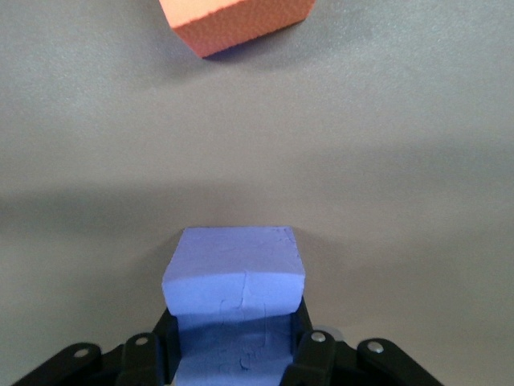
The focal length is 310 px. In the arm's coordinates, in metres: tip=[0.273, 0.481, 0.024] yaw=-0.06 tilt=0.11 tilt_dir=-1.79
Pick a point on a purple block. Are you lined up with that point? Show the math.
Purple block: pixel (235, 277)
Spot straight below the gripper: (238, 307)
Gap right in the picture ≈ 0.002 m
Gap up in the picture ≈ 0.031 m
Picture right, in the arm's axes = (cos(yaw), sin(yaw)) = (cos(-0.06), sin(-0.06)) = (0.998, -0.060)
Picture up, in the arm's axes = (-sin(yaw), cos(yaw)) = (0.060, 0.998)
Move = gap right × picture right + gap up × picture up = 0.002 × (0.998, -0.060) + 0.031 × (0.060, 0.998) = (0.004, 0.031) m
New position = tip + move = (0.273, 0.481) + (0.004, 0.031) = (0.277, 0.512) m
Length of the move = √(0.004² + 0.031²) = 0.031 m
Lined up (within 0.02 m)? 0.031 ≥ 0.02, so no
